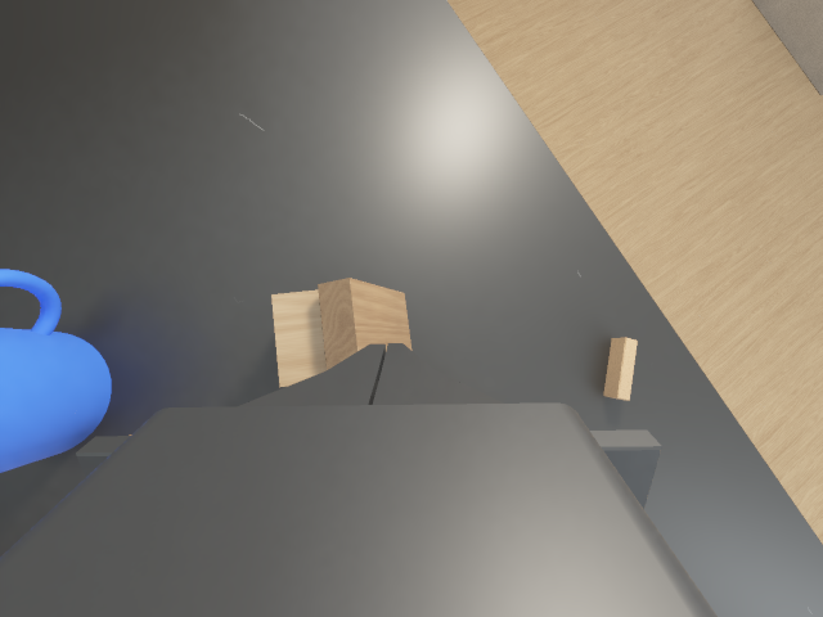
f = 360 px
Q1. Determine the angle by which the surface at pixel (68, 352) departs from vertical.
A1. about 0°

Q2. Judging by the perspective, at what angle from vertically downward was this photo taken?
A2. about 10°

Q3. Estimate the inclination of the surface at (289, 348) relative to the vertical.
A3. about 90°

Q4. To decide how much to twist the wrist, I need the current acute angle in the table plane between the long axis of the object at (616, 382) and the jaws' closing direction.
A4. about 76°

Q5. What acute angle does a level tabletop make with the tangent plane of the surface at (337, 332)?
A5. about 27°

